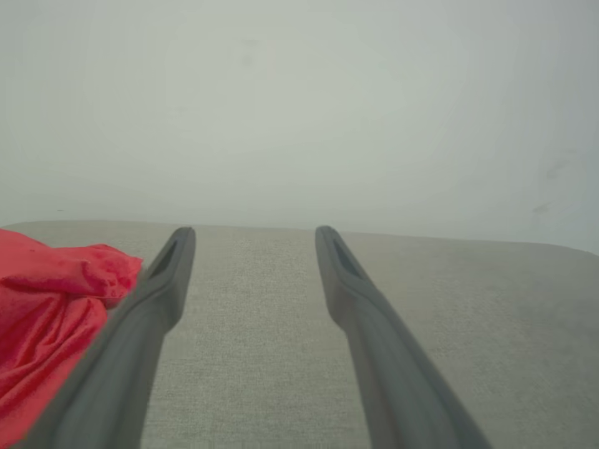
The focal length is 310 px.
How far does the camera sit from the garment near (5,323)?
18.5 centimeters

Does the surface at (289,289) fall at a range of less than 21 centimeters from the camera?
no

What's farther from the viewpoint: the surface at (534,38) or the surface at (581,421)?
the surface at (534,38)

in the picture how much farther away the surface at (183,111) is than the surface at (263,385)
29.6 centimeters

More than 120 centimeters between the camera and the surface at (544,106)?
no

